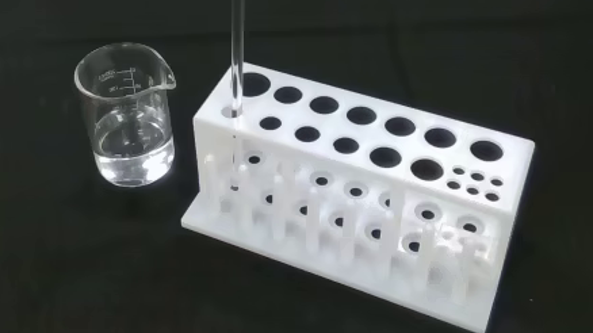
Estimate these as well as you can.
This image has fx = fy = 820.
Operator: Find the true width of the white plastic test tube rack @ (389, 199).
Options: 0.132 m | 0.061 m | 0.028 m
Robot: 0.132 m
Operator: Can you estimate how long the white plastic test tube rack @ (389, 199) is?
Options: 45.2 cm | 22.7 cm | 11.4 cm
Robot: 22.7 cm
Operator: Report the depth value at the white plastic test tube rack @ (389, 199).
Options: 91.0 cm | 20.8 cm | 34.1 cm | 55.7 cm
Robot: 55.7 cm
